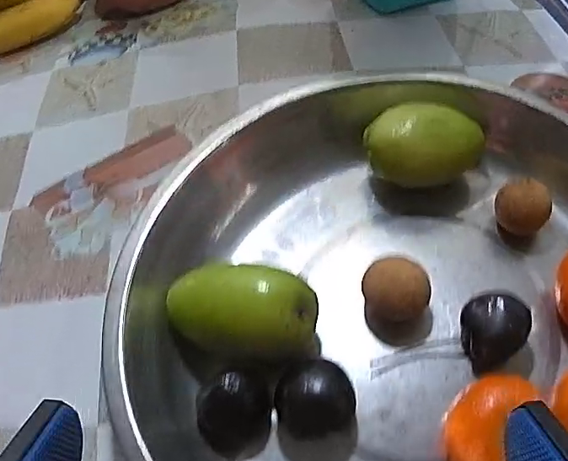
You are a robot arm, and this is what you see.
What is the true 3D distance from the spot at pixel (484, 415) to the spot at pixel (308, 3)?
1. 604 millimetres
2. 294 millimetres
2
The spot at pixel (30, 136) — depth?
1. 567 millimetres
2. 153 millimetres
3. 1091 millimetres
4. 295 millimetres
4
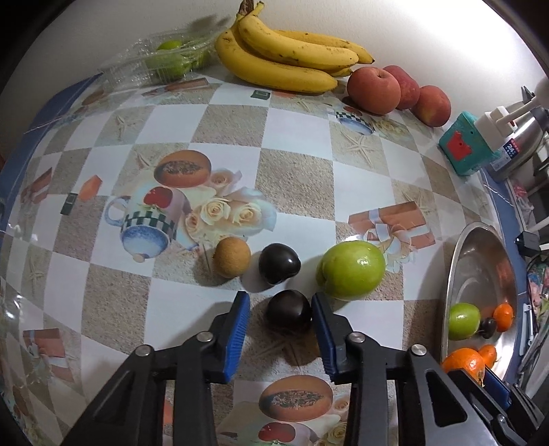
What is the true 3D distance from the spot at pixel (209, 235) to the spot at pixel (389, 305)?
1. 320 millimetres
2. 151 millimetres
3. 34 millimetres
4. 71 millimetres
2
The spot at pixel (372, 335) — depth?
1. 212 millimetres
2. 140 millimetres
2
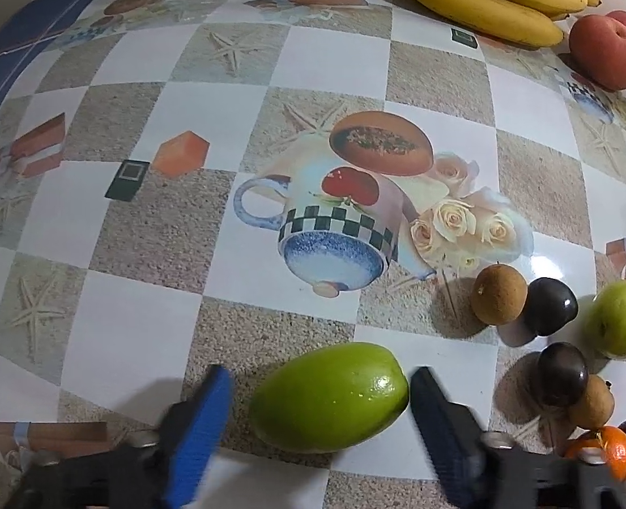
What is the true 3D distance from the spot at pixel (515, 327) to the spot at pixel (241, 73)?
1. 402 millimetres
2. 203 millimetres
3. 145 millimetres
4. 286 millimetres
2
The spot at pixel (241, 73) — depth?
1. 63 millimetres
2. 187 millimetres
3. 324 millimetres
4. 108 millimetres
2
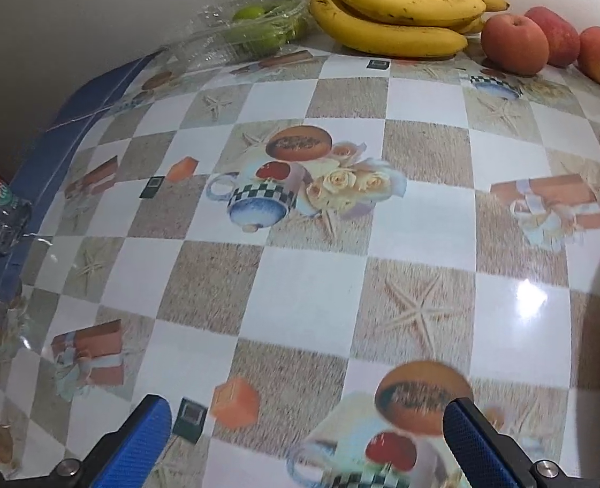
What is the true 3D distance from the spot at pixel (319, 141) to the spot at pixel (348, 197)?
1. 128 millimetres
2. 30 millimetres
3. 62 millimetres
3
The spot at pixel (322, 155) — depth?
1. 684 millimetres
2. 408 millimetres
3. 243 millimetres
3
